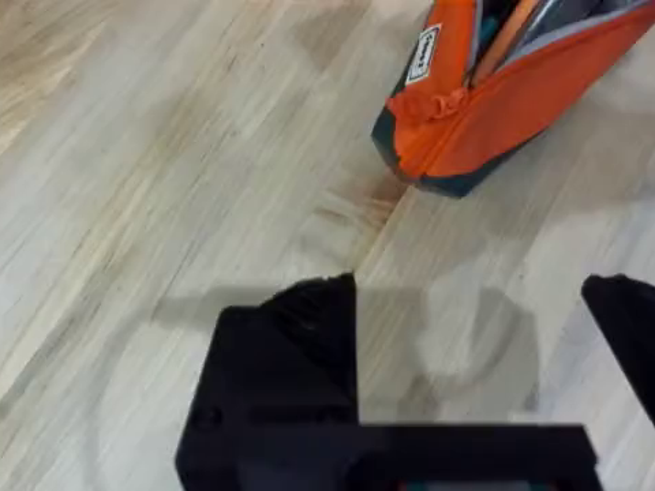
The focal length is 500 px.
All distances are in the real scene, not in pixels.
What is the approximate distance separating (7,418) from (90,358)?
0.06 meters

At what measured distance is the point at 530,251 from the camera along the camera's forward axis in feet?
1.07

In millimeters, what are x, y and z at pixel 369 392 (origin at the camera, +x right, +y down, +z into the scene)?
(26, 92, 309)

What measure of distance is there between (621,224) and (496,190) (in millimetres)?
92

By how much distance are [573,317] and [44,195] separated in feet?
1.15

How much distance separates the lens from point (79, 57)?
33.8cm

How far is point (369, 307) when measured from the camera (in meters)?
0.32

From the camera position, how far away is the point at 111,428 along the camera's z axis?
30.1 centimetres

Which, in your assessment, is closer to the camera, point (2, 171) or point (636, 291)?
point (636, 291)

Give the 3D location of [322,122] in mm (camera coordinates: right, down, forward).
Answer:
(-3, -83, 337)

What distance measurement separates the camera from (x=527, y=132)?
301mm

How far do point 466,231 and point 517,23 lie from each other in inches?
5.31

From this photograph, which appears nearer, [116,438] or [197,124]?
[116,438]

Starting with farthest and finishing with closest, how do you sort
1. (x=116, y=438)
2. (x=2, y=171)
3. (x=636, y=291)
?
1. (x=2, y=171)
2. (x=116, y=438)
3. (x=636, y=291)

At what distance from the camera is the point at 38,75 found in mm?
335

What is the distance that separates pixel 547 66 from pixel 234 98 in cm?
19.6

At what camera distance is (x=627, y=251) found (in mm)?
330

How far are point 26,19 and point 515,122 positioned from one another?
0.32 metres

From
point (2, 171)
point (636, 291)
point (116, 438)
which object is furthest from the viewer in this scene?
point (2, 171)

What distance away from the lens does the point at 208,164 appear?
33.0 centimetres

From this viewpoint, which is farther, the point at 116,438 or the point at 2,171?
the point at 2,171

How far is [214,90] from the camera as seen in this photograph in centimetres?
33.8

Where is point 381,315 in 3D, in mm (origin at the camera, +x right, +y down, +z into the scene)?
(35, 45, 317)
